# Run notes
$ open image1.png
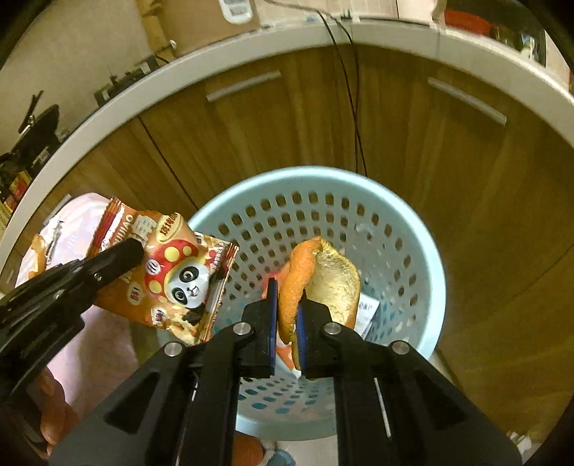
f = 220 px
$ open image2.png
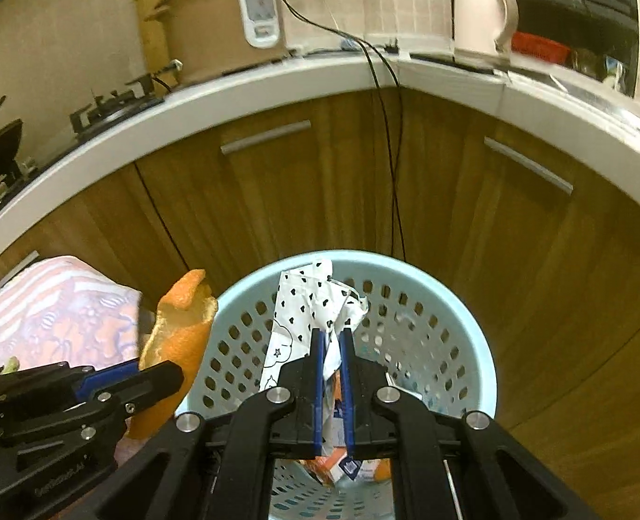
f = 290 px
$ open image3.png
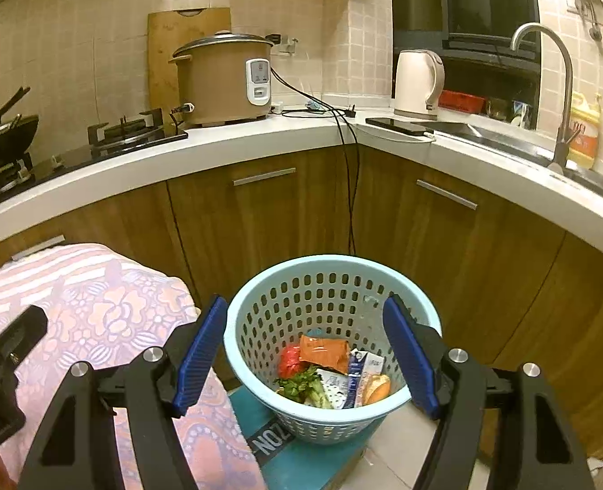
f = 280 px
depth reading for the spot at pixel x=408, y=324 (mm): 92
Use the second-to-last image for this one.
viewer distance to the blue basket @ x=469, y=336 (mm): 214
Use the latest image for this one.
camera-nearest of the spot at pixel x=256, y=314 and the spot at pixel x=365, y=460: spot at pixel x=256, y=314
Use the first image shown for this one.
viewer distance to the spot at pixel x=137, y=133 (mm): 309
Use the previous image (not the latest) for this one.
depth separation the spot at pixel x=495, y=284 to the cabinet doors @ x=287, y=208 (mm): 90
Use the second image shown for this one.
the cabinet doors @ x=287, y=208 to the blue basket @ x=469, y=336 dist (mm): 381
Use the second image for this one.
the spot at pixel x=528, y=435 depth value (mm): 409
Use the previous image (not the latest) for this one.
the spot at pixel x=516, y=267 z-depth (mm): 365
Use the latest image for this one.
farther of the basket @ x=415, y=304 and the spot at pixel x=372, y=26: spot at pixel x=372, y=26
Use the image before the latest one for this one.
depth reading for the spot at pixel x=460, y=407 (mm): 205
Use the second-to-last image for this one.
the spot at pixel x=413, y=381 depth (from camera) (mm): 336
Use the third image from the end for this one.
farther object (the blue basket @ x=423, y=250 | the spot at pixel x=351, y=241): spot at pixel x=351, y=241
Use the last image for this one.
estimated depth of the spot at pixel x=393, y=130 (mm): 523
